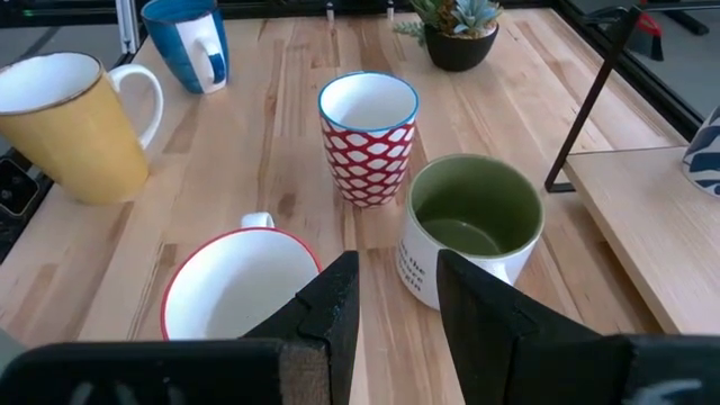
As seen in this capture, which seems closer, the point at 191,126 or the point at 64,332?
the point at 64,332

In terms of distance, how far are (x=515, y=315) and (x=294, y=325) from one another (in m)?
0.04

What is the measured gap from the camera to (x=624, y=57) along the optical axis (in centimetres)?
53.0

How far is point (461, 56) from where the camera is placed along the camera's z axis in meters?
0.50

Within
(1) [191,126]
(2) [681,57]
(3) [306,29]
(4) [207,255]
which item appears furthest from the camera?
(2) [681,57]

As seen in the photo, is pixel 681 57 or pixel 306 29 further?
pixel 681 57

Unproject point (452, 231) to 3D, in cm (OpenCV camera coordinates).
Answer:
(8.0, 2.5, 33.6)

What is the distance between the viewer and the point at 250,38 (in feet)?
1.96

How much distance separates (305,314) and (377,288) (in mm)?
247

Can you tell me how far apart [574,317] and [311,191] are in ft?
0.86

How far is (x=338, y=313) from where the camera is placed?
67 millimetres

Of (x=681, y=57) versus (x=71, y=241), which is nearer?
(x=71, y=241)

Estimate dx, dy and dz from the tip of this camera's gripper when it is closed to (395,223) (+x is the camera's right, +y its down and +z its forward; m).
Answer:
(0.018, 0.000, 0.243)

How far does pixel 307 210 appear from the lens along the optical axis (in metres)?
0.36

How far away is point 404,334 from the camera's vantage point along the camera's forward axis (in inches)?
11.12

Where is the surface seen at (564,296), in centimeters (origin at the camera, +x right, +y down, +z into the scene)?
(16.6, 7.7, 30.4)

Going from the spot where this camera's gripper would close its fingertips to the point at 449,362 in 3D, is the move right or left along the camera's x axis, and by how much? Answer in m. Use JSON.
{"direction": "right", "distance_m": 0.051}

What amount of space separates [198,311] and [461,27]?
443mm

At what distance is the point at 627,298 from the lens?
0.991 ft

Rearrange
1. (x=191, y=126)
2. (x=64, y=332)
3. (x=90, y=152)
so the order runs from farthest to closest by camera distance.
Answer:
(x=191, y=126), (x=90, y=152), (x=64, y=332)

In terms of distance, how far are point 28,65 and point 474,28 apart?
47.2 cm

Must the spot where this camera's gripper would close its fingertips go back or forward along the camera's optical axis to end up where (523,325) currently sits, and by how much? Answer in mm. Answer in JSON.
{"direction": "back", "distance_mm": 46}

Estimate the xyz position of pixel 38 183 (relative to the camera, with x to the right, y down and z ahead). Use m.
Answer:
(-0.333, -0.021, 0.367)

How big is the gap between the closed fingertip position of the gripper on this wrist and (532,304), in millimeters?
44

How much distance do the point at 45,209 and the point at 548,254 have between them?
48.8 cm

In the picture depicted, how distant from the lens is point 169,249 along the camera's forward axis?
13.05 inches

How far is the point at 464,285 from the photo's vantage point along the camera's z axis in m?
0.08
